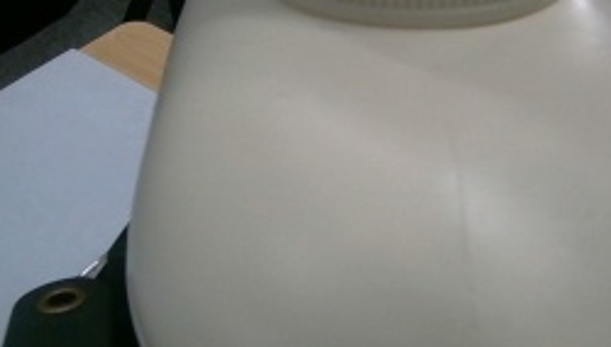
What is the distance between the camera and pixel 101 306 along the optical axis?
0.258ft

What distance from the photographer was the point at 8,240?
374 millimetres

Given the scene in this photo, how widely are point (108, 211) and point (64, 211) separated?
32 millimetres

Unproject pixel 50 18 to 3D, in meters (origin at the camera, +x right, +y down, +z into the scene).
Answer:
(-0.725, -0.442, 1.512)

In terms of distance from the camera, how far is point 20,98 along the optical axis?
47.1cm

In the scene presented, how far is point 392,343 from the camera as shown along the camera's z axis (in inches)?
2.25

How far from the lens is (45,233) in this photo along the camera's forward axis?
0.38 m

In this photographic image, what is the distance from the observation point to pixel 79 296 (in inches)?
3.20

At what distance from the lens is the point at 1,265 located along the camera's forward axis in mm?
362

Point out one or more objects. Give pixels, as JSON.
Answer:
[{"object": "cream pump bottle", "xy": [424, 228]}]

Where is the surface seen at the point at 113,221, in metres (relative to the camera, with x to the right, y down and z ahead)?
(-0.139, 0.034, 0.387)

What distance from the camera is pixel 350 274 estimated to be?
0.193 feet
